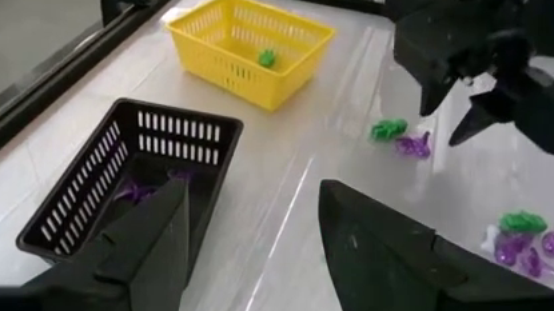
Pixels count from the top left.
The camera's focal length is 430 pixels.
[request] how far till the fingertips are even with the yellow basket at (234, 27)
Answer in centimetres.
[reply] 44.8
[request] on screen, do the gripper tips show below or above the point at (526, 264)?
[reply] above
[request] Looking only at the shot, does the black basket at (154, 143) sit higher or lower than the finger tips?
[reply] higher
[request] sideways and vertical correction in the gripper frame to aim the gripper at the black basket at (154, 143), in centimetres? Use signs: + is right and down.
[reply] -6.6, 9.3
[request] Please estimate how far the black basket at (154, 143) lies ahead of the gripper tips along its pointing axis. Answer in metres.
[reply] 0.258
